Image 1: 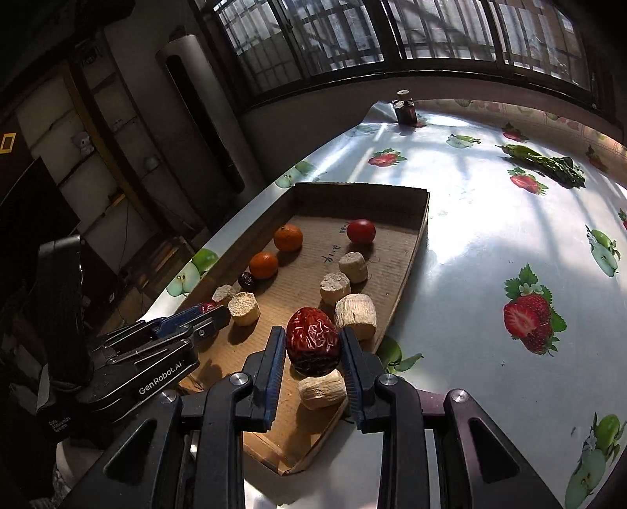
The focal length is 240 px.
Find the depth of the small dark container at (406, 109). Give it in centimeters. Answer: 48.7 cm.
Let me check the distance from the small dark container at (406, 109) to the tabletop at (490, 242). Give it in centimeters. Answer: 48.1 cm.
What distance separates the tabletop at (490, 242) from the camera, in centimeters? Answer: 20.7 cm.
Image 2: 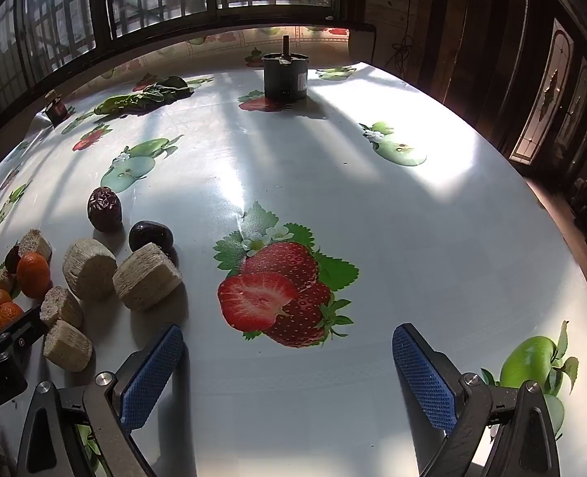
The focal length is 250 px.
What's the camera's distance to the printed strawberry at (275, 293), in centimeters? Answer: 12.4 cm.
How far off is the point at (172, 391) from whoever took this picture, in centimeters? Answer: 9.0 cm.
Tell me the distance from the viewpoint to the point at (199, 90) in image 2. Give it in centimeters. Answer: 33.6 cm.
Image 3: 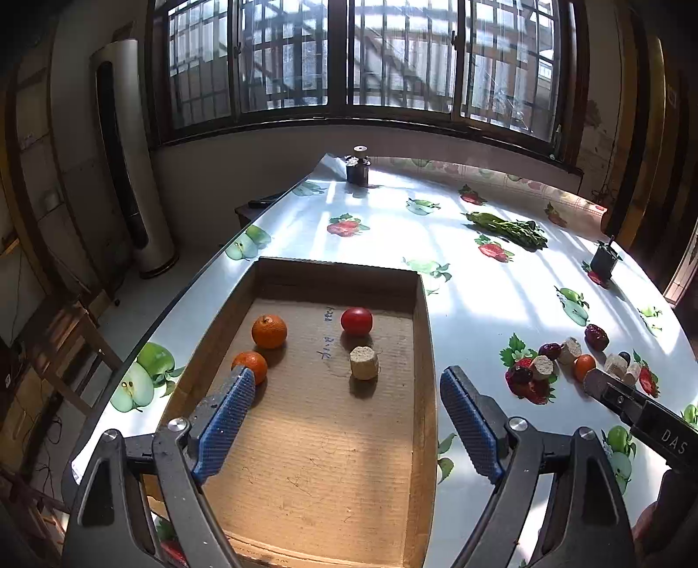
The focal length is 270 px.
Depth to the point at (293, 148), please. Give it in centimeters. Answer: 124.5 cm.
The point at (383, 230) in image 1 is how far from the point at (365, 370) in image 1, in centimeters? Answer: 21.4 cm.
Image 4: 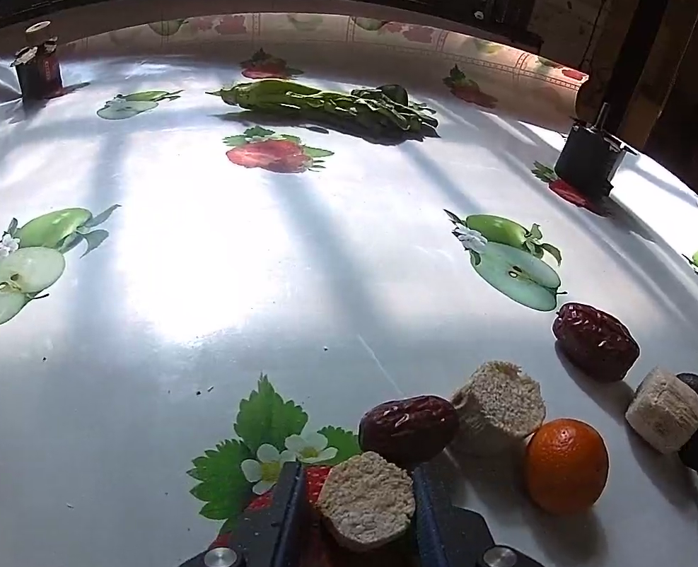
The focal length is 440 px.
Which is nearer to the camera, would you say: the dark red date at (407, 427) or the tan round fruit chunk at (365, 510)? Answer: The tan round fruit chunk.
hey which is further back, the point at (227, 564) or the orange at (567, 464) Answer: The orange at (567, 464).
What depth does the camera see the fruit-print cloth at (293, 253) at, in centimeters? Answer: 20.6 cm.
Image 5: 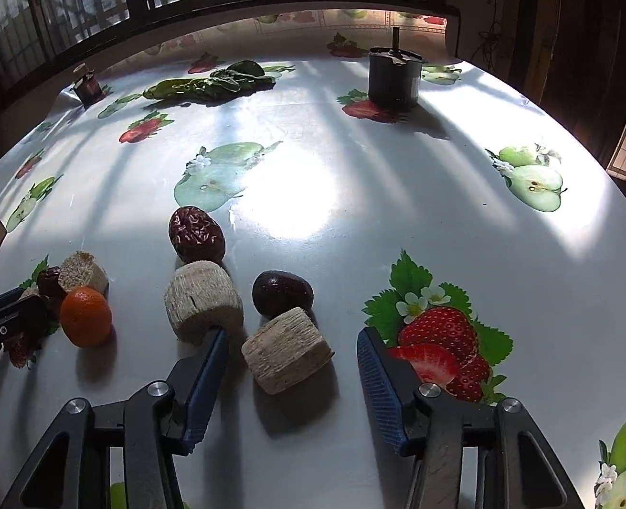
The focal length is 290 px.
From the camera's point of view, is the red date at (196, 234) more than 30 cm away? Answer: No.
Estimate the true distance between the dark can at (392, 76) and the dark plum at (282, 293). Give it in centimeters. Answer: 25.6 cm.
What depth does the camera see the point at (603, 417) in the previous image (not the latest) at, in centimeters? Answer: 16.0 cm.
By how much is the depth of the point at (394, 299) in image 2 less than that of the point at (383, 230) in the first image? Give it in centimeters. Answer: 14.7 cm.
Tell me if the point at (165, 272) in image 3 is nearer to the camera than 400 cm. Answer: Yes.
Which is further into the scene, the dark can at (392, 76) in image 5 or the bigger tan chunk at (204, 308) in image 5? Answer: The dark can.
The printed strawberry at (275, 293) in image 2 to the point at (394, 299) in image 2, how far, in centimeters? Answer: 6.2 cm.
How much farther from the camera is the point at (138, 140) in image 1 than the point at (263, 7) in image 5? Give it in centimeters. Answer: 47.5 cm.
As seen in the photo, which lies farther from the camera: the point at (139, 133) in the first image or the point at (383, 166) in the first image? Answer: The point at (139, 133) in the first image.
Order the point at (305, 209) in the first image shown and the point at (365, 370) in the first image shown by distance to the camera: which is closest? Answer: The point at (365, 370) in the first image shown.
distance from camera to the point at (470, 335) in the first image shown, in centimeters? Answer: 15.9 cm.
